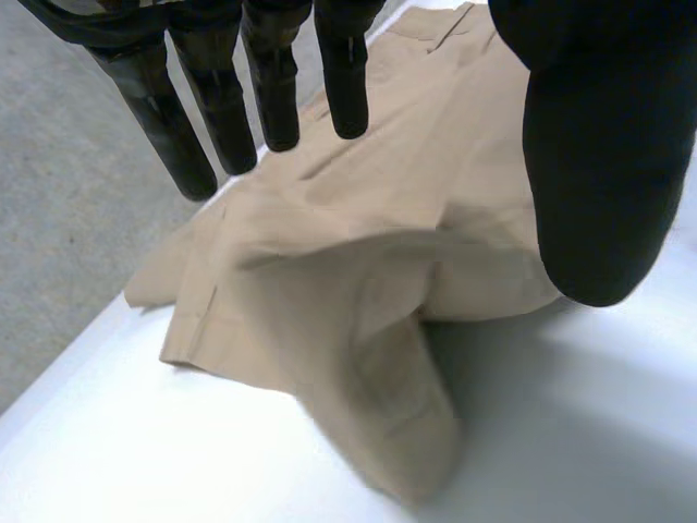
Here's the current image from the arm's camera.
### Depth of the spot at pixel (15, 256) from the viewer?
Roughly 58.5 centimeters.

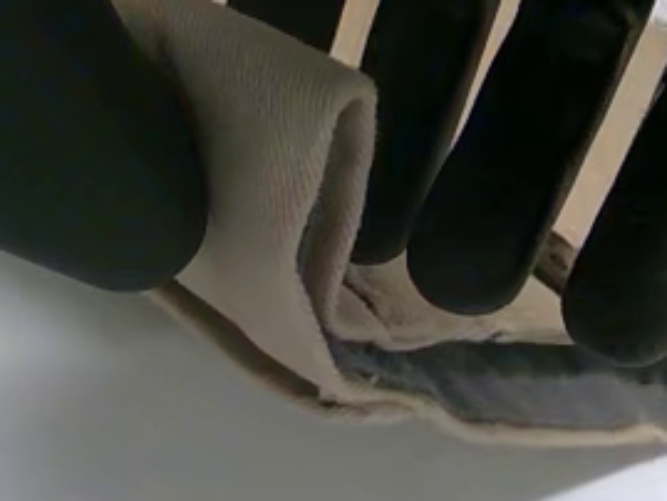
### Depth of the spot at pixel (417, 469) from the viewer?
Roughly 20.1 centimeters.

